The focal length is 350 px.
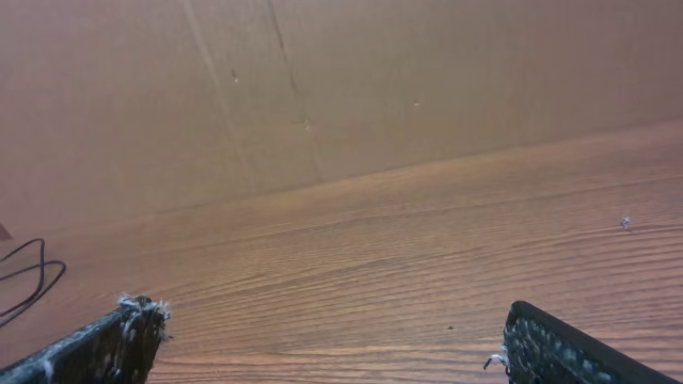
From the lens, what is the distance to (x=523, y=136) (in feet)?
1.894

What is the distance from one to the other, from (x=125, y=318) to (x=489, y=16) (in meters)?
0.583

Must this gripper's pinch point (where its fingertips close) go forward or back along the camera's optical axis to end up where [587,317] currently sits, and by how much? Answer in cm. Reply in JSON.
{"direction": "forward", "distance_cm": 18.2}

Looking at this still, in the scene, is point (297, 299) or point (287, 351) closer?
point (287, 351)

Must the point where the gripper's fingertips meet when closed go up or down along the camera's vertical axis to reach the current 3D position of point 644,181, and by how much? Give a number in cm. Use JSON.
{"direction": "up", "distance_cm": 4.5}

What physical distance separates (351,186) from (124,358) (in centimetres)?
54.7

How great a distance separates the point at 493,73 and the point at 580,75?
12.8 centimetres

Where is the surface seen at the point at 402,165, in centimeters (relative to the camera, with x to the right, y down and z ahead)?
(11.8, -4.5, 63.3)

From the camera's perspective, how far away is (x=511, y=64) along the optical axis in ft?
1.747

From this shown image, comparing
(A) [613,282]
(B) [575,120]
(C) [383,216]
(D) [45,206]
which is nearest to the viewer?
(A) [613,282]

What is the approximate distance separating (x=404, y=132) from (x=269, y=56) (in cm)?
26.4

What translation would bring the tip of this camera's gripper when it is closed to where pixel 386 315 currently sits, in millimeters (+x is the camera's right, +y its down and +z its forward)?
(47, 86, 239)

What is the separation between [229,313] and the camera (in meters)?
0.396

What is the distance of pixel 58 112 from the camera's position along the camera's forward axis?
26.80 inches

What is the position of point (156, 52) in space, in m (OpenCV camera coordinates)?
(-0.318, -0.240, 0.599)

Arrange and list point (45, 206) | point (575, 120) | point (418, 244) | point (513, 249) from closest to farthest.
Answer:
point (513, 249) < point (418, 244) < point (575, 120) < point (45, 206)

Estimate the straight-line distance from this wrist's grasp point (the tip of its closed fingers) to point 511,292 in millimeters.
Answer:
281

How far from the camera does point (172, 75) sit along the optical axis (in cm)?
61.4

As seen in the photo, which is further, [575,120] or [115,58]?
[115,58]

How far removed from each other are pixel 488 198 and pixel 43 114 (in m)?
0.841

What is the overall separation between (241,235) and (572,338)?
1.737ft

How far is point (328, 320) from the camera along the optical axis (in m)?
0.347

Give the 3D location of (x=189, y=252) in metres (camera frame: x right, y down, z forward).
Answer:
(-0.238, 0.099, 0.552)

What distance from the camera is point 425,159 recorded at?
0.619 metres

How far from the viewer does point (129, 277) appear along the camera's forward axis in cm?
52.9

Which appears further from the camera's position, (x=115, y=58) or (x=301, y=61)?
(x=115, y=58)

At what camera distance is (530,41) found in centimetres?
51.5
